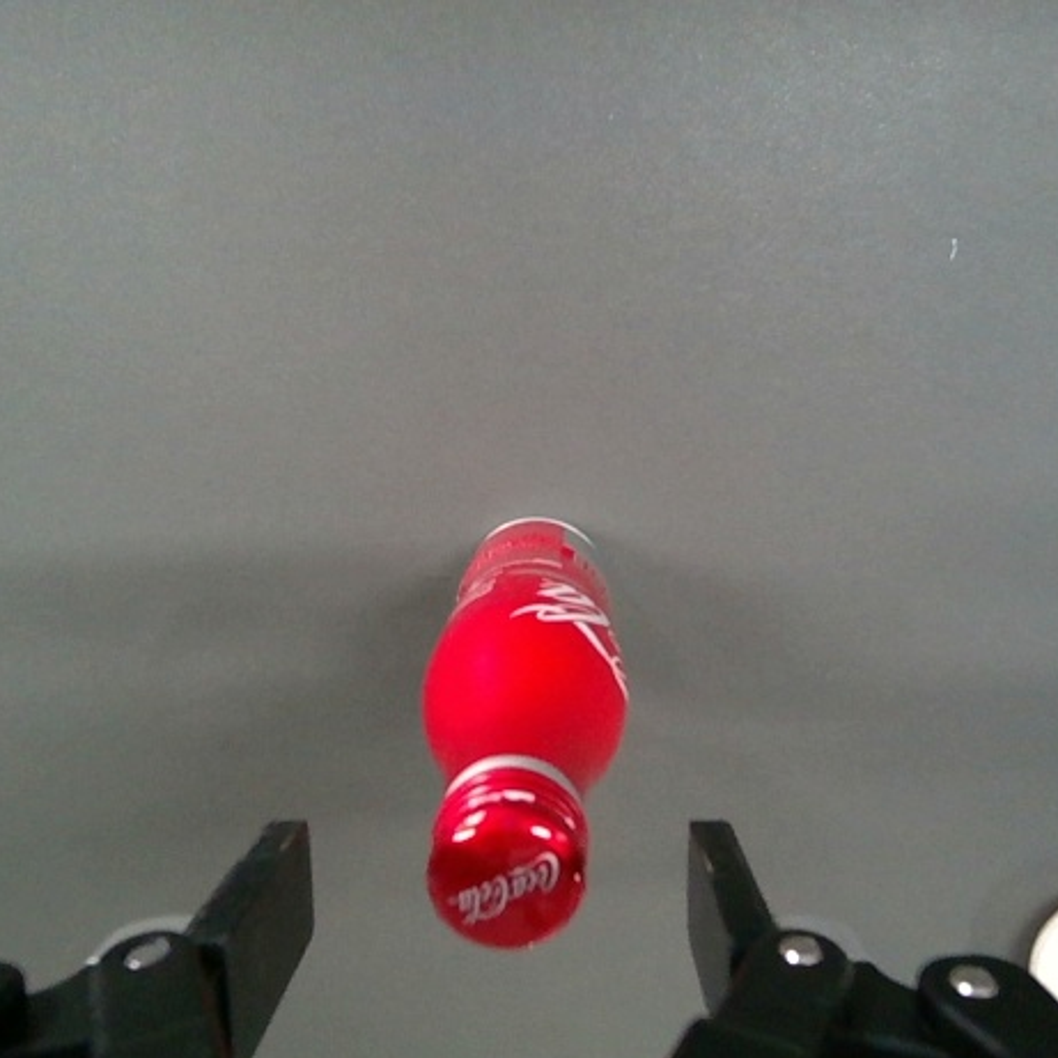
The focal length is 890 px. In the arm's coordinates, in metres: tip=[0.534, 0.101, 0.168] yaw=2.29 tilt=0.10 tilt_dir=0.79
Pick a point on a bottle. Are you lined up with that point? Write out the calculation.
Bottle: at (524, 675)
Where the gripper would land: (487, 855)
Error right in the image ≈ 0.006 m
Error up in the image ≈ 0.020 m
Image right, in the arm's axes = (cos(yaw), sin(yaw)) = (cos(2.29), sin(2.29)) = (-0.659, 0.752)
Image up, in the arm's axes = (-sin(yaw), cos(yaw)) = (-0.752, -0.659)
Move = error right * image right + error up * image up = 0.006 * (-0.659, 0.752) + 0.020 * (-0.752, -0.659) = (-0.019, -0.009) m
New position = tip + move = (0.534, 0.101) + (-0.019, -0.009) = (0.515, 0.092) m
Length of the move = sqrt((-0.019)^2 + (-0.009)^2) = 0.021 m
Lined up (within 0.02 m)? 0.021 >= 0.02, so no
